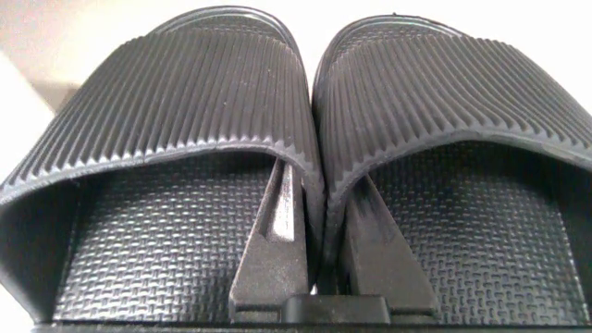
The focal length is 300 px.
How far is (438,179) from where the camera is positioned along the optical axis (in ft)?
0.407

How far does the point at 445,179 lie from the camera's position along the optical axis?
0.124 meters

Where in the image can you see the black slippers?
[185, 120]
